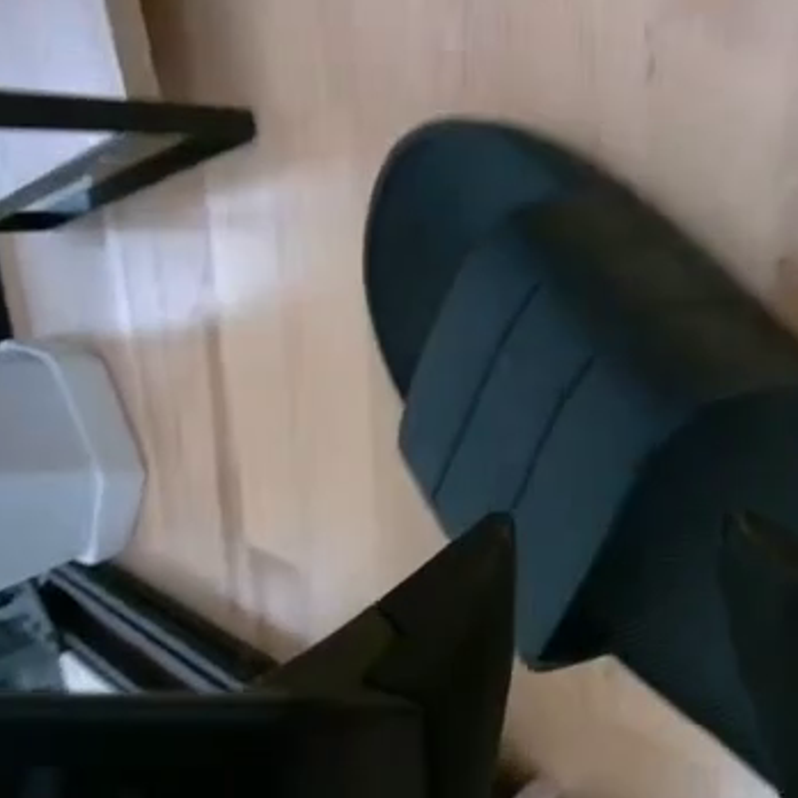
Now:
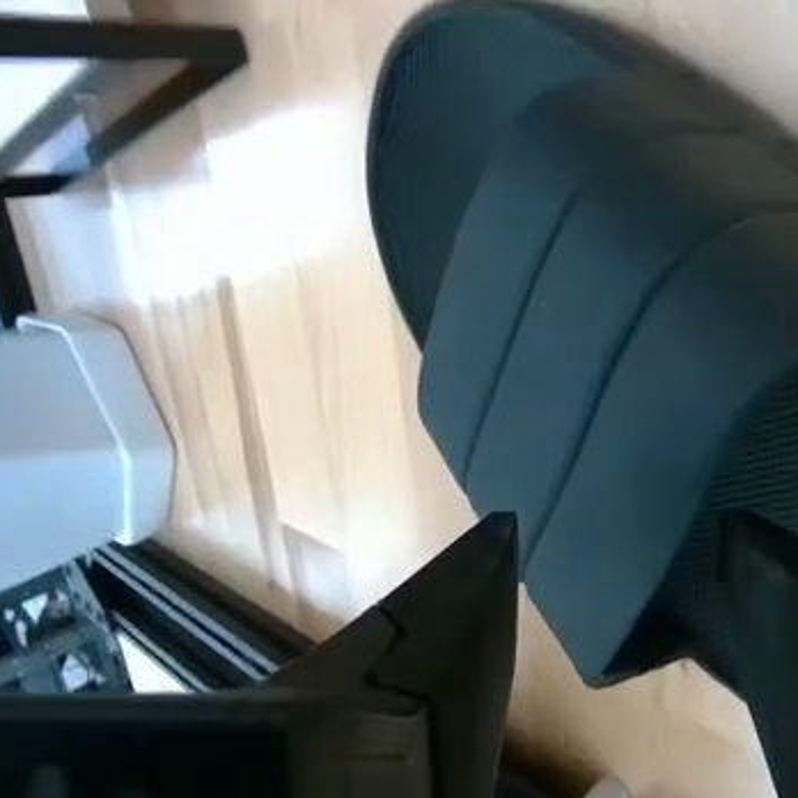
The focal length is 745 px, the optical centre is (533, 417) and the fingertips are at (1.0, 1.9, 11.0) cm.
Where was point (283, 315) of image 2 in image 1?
[267, 355]
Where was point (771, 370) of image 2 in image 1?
[677, 423]
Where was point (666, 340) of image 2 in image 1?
[599, 398]
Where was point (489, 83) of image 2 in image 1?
[471, 190]
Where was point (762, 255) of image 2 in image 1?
[672, 337]
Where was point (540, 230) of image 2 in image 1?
[507, 310]
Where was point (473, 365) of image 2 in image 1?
[447, 413]
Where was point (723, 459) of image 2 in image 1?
[639, 490]
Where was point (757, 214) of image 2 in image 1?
[670, 307]
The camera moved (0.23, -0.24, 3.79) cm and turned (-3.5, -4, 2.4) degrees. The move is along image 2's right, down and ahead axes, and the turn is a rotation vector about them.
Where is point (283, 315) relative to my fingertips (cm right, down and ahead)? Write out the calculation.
Match in image 1: (267, 355)
Lens distortion: small
With the camera's turn undone = (267, 355) rotated by (3.5, 4, -2.4) degrees = (320, 321)
Disparity in x = 320 - 283 = 37 px
Pixels from centre = 320 - 533 = -213 px
Depth = (focal length · move right - pixels from centre · move ahead) / disparity = (745 · 0.23 - (-213) · 3.79) / 37 = (171.35 - (-807.27)) / 37 = 978.62 / 37 = 26.4 cm
Right of the camera = (x - centre x) · depth / focal length = (283 - 533) · 26.4 / 745 = -8.9 cm
Down from the camera = (y - centre y) · depth / focal length = (315 - 417) · 26.4 / 745 = -3.6 cm
Offset = (right, down, depth) - fingertips = (-8.9, -3.6, 26.4) - (1.0, 1.9, 11.0) = (-9.9, -5.5, 15.4) cm
Between the fingers? no
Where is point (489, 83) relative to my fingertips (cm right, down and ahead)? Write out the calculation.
Match in image 1: (471, 190)
Lens distortion: small
With the camera's turn undone = (471, 190) rotated by (3.5, 4, -2.4) degrees = (512, 142)
Disparity in y = 142 - 83 = 59 px
Pixels from centre = 142 - 417 = -275 px
Depth = (focal length · move down - pixels from centre · move ahead) / disparity = (745 · (-0.24) - (-275) · 3.79) / 59 = (-178.8 - (-1042.25)) / 59 = 863.45 / 59 = 14.6 cm
Right of the camera = (x - centre x) · depth / focal length = (489 - 533) · 14.6 / 745 = -0.9 cm
Down from the camera = (y - centre y) · depth / focal length = (83 - 417) · 14.6 / 745 = -6.5 cm
Offset = (right, down, depth) - fingertips = (-0.9, -6.5, 14.6) - (1.0, 1.9, 11.0) = (-1.9, -8.4, 3.6) cm
Between the fingers? no
